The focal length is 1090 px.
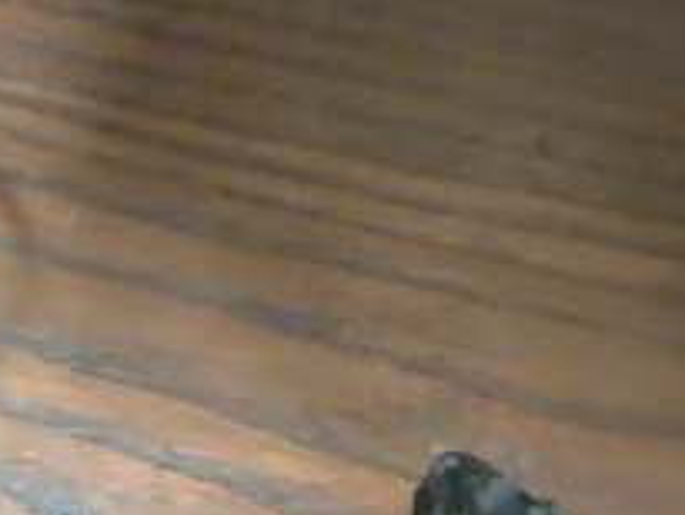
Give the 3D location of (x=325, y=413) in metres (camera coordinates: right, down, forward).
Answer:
(-0.004, 0.028, 0.201)

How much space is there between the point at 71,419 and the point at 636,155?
11.4cm

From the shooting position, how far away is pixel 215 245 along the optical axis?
0.198m

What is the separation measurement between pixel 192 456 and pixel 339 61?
77 millimetres

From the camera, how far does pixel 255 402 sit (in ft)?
0.651

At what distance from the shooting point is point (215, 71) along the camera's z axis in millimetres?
200

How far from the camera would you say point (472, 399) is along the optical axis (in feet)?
0.682

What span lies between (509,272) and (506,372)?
1.8 centimetres

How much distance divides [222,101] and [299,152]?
0.017 m

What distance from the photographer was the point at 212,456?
19.6 cm

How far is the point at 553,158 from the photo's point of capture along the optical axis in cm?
21.4

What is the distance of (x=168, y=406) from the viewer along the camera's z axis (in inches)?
7.67

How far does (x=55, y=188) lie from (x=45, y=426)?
0.043 m

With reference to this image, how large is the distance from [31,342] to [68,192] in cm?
2.8

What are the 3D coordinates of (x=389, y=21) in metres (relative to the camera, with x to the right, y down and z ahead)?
(0.008, -0.044, 0.209)

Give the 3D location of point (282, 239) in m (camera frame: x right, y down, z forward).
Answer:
(-0.011, -0.003, 0.201)

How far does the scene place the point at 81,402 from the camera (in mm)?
191

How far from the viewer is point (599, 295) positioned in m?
0.214
